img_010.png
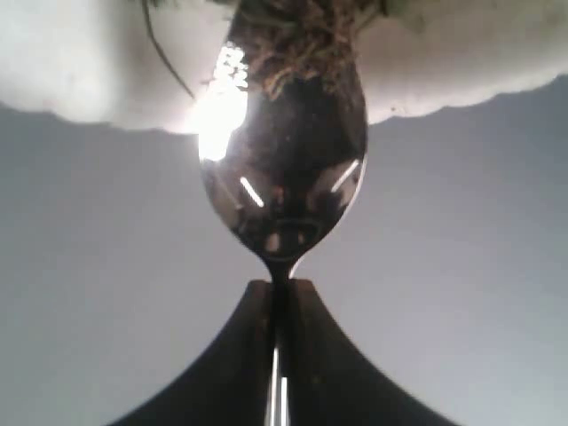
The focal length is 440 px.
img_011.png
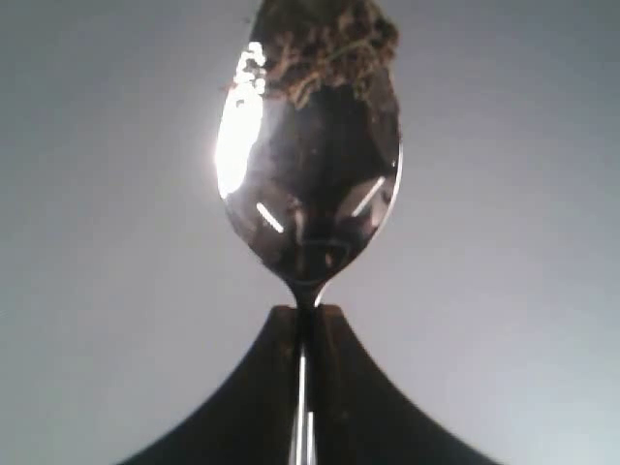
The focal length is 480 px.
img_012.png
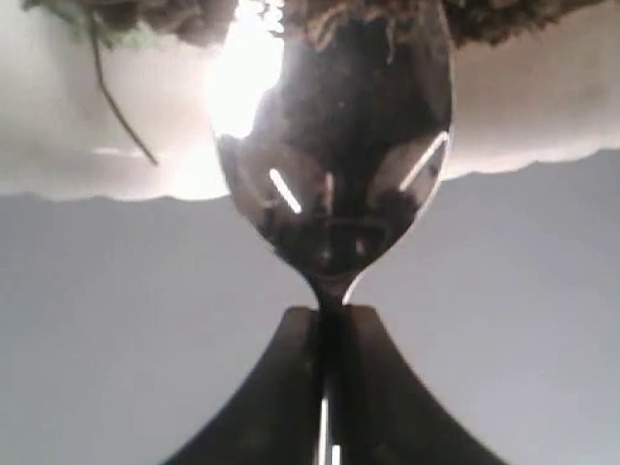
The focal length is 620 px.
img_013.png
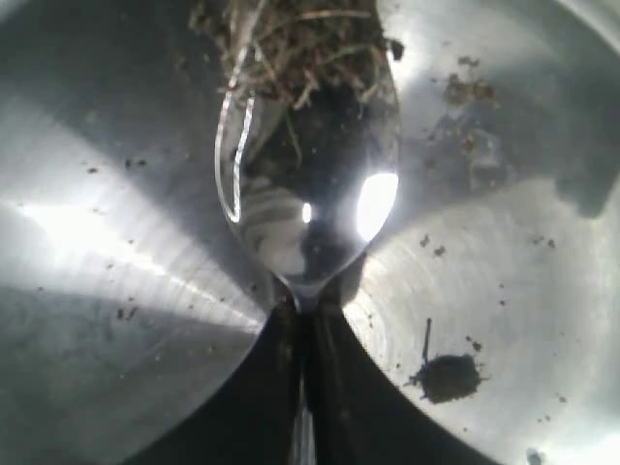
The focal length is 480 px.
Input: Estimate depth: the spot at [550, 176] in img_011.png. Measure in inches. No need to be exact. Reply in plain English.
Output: In camera coordinates, the spot at [550, 176] in img_011.png has a depth of 23 inches.
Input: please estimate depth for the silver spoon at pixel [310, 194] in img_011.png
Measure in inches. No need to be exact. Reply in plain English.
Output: The distance from the camera to the silver spoon at pixel [310, 194] in img_011.png comes out to 4 inches.
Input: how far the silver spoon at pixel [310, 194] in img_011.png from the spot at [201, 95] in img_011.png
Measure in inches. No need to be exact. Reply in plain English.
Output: The spot at [201, 95] in img_011.png lies at a distance from the silver spoon at pixel [310, 194] in img_011.png of about 19 inches.
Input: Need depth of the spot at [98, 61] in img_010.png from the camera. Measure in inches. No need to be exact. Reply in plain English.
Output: The distance from the camera to the spot at [98, 61] in img_010.png comes out to 4 inches.
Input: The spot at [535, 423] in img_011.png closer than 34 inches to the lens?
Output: yes
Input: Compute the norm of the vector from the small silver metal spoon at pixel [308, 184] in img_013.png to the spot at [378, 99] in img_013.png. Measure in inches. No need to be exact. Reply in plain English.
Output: The spot at [378, 99] in img_013.png lies at a distance from the small silver metal spoon at pixel [308, 184] in img_013.png of about 1 inch.
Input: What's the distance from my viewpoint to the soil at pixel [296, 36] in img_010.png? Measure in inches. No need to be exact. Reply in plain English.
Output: The distance from the camera to the soil at pixel [296, 36] in img_010.png comes out to 4 inches.
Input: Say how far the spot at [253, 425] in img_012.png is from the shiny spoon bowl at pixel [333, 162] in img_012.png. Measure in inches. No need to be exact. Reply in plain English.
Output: A string stretched from the spot at [253, 425] in img_012.png to the shiny spoon bowl at pixel [333, 162] in img_012.png would measure 2 inches.
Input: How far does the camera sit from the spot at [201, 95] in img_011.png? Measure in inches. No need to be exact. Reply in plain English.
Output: The camera is separated from the spot at [201, 95] in img_011.png by 22 inches.
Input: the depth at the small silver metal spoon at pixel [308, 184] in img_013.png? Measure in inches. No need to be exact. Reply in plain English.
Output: The estimated depth of the small silver metal spoon at pixel [308, 184] in img_013.png from the camera is 4 inches.
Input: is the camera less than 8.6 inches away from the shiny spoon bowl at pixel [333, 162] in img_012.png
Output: yes
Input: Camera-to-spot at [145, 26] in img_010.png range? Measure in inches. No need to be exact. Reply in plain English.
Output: From where the picture was taken, the spot at [145, 26] in img_010.png is about 4 inches away.
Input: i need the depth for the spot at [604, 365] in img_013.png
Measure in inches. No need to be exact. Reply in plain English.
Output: The spot at [604, 365] in img_013.png is at a depth of 5 inches.
